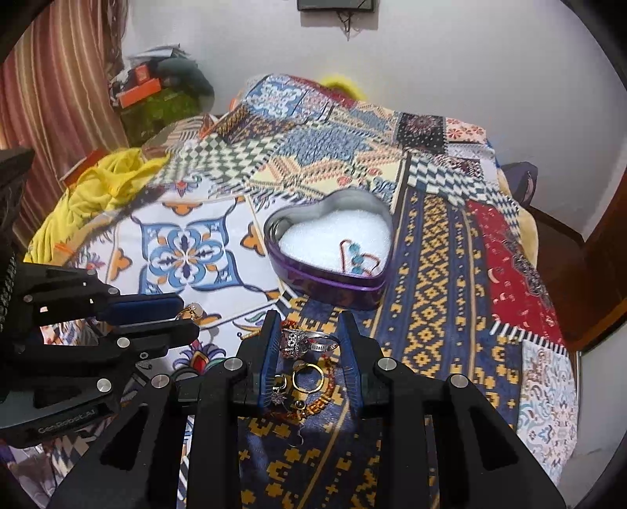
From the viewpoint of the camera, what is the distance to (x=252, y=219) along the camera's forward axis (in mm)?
230

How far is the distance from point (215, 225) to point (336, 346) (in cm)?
16.3

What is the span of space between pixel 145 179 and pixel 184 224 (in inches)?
15.08

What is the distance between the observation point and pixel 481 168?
1.437ft

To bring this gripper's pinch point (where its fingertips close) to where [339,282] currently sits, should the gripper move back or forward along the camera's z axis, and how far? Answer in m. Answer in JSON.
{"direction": "forward", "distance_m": 0.020}

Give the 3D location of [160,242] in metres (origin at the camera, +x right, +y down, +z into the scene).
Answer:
(-0.135, -0.015, 0.195)

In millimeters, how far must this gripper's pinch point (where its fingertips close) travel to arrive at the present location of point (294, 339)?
18

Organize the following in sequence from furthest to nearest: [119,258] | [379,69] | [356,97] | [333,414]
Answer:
[356,97], [379,69], [119,258], [333,414]

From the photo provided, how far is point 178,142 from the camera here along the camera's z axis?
850 millimetres

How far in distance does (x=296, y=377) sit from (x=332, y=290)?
0.195 ft

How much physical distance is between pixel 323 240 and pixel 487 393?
162mm

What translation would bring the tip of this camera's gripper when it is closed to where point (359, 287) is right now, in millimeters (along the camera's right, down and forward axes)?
(32, -19, 16)

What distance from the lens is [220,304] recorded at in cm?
17.1

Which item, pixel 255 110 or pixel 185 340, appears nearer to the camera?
pixel 185 340

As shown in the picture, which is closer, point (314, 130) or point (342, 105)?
point (314, 130)

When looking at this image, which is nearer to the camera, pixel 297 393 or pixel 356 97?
pixel 297 393

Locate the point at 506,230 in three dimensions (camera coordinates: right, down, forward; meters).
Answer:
(0.247, -0.035, 0.220)

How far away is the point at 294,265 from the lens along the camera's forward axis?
0.160m

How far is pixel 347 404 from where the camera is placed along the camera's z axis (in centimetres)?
11.7

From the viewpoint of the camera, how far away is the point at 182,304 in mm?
144

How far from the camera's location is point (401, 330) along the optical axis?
146mm

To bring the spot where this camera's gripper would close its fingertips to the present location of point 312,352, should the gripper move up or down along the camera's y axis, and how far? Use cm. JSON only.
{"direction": "down", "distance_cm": 2.1}

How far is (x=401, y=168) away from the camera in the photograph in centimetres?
26.5

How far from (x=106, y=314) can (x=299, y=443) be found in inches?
5.17

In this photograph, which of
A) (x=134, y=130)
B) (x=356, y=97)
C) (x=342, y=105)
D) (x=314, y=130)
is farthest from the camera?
(x=134, y=130)

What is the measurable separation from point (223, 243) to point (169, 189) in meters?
0.104

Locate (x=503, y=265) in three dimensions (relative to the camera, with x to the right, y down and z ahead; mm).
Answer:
(183, 6, 170)
